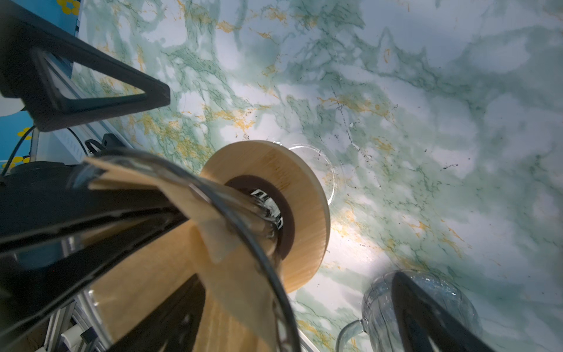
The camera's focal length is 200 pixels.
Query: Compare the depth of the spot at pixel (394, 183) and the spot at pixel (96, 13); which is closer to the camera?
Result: the spot at pixel (394, 183)
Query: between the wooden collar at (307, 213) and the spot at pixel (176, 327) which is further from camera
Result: the wooden collar at (307, 213)
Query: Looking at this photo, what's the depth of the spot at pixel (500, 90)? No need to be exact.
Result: about 17 cm
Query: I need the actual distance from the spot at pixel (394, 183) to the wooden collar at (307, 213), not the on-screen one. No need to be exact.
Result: about 14 cm
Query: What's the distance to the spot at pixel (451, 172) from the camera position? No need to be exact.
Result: about 19 cm
